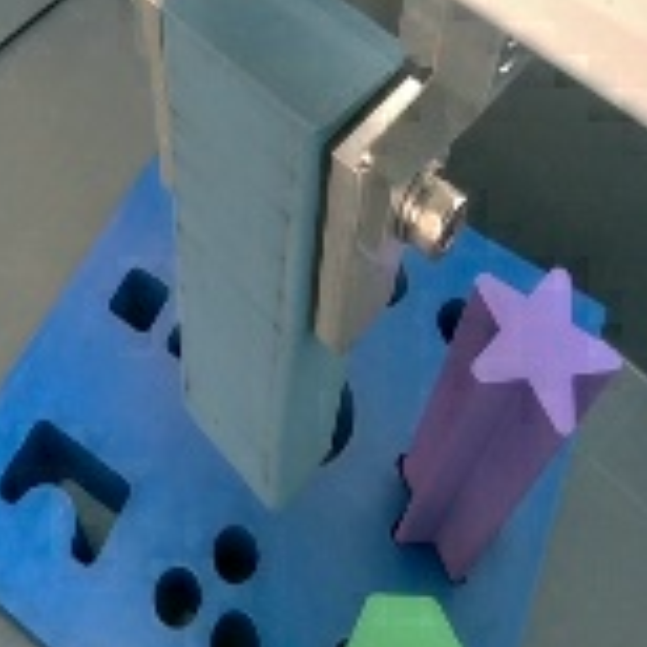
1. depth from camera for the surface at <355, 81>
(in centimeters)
roughly 11.2cm
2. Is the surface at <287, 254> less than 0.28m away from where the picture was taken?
yep
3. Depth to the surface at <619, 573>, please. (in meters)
roughly 0.330m
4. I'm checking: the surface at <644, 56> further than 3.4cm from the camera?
yep
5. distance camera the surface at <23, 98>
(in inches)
roughly 16.5in
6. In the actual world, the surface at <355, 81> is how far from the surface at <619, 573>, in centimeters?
roughly 28.4cm
